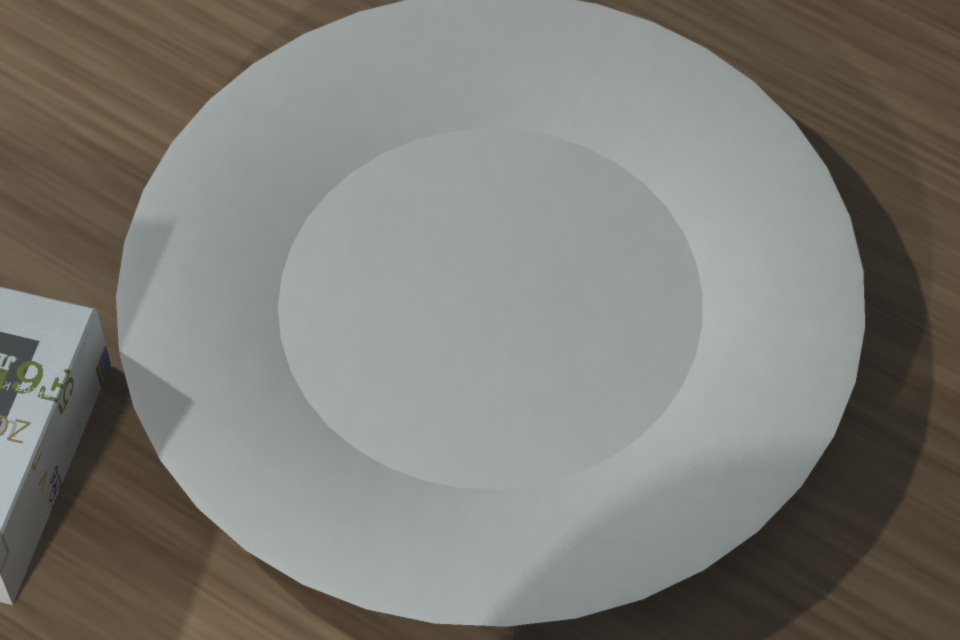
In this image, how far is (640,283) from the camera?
0.792m

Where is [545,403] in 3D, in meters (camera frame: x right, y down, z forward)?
(0.021, 0.026, 0.769)

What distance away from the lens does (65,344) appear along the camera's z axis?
74.6cm

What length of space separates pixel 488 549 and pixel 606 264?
11.3 cm

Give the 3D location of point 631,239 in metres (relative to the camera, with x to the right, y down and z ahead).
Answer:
(0.050, -0.026, 0.801)

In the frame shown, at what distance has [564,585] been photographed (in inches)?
28.59

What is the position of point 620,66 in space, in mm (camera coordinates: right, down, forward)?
(47, -86, 828)

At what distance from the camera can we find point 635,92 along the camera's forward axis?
82.3cm

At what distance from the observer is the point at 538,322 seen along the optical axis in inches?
30.89

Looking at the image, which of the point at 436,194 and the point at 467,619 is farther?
the point at 436,194

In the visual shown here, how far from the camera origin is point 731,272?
0.790 metres

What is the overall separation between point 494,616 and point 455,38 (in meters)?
0.216

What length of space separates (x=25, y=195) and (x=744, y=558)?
0.268m

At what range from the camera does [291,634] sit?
733mm

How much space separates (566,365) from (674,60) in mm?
120

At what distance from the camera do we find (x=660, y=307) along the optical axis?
0.787 m

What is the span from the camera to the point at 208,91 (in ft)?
2.752

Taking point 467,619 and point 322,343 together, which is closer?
point 467,619

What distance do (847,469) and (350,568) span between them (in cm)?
15.8

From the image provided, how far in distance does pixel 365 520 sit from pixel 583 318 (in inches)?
4.00

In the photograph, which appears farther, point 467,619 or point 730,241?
point 730,241
